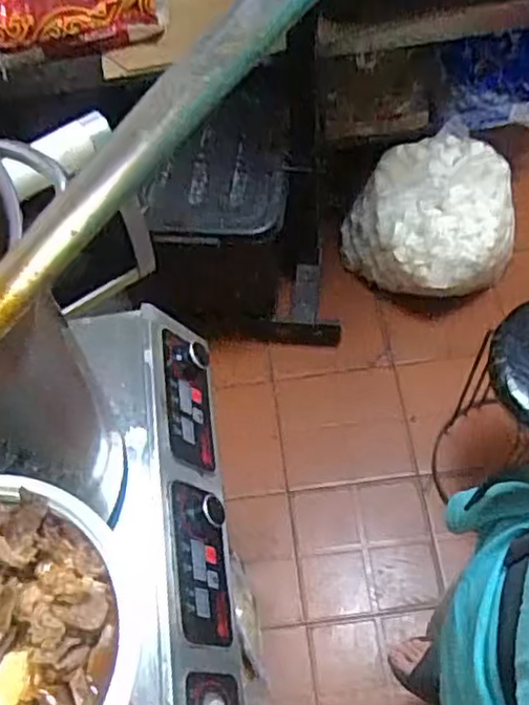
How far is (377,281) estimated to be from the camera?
177.6 cm

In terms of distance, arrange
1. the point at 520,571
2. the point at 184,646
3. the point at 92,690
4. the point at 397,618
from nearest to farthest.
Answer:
the point at 92,690 < the point at 520,571 < the point at 184,646 < the point at 397,618

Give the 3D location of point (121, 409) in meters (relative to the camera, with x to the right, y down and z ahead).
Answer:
(-0.144, 0.061, 0.698)

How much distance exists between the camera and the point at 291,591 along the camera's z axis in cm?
141.3

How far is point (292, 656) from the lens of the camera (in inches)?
52.64

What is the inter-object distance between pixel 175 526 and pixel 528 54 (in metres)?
1.664

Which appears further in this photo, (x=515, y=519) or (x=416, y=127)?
(x=416, y=127)

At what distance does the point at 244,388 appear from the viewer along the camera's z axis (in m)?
1.655

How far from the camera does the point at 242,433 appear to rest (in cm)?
159.5

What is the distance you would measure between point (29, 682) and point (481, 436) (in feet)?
4.512

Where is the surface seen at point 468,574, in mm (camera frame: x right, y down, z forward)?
(152, 167, 497)

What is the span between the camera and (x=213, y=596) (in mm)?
632

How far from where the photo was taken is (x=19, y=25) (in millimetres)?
1420

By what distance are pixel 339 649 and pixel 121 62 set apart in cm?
126.2

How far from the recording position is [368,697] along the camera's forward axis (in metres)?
1.297

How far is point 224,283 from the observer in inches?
66.22

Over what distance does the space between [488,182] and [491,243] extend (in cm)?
15.2

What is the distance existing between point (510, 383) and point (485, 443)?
415mm

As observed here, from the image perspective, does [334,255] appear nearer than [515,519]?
No

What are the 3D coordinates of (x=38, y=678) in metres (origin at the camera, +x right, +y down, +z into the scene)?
(-0.106, 0.153, 0.308)

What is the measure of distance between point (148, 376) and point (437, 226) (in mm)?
1104

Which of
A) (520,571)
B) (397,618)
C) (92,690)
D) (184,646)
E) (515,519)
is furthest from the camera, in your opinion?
(397,618)

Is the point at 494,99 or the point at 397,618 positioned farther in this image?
the point at 494,99
